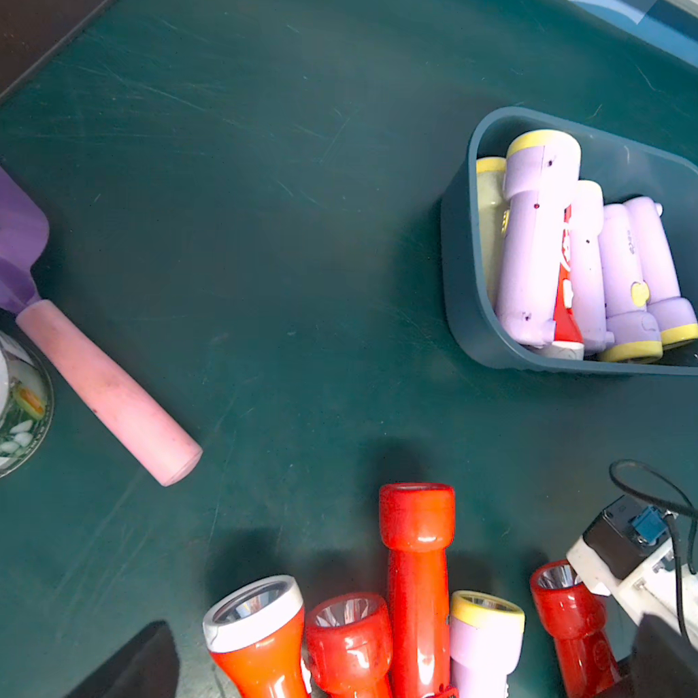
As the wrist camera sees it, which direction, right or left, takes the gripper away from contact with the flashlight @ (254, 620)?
right

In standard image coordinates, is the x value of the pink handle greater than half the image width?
no

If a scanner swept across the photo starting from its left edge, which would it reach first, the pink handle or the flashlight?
the pink handle

